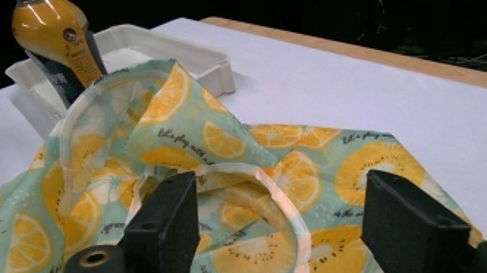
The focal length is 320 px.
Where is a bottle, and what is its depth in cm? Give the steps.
Pixel: (57, 40)
Endpoints: (31, 59), (85, 18)
Span in the image = sqrt((85 - 31)**2 + (59 - 18)**2) = 68 px
True span ~ 6.2 cm
Distance from the camera = focal length * true span / span in the image = 320 * 6.2 / 68 = 29.2 cm
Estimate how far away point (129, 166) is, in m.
0.228
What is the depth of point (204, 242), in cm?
22.1
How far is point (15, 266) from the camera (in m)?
0.138
